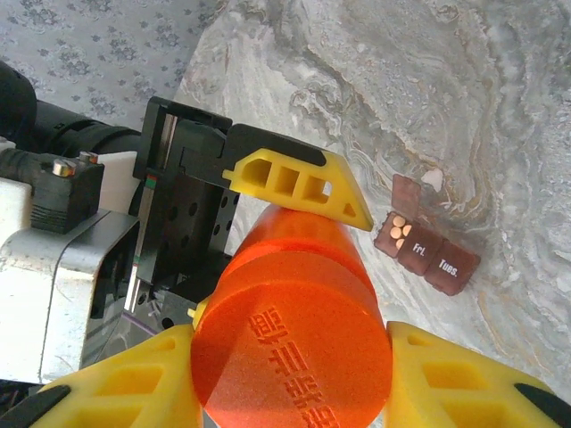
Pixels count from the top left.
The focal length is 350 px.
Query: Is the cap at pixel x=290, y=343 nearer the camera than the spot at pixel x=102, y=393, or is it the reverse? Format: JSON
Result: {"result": "spot at pixel x=102, y=393"}
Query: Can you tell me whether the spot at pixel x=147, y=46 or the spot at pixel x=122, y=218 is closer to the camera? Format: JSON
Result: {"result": "spot at pixel x=122, y=218"}
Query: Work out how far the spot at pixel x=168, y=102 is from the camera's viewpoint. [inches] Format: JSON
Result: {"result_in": 5.5}
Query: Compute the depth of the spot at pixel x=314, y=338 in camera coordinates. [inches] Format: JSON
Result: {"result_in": 3.3}
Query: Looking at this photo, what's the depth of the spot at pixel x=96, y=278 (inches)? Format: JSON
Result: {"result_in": 3.4}
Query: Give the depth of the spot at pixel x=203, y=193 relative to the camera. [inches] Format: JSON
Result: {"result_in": 6.6}
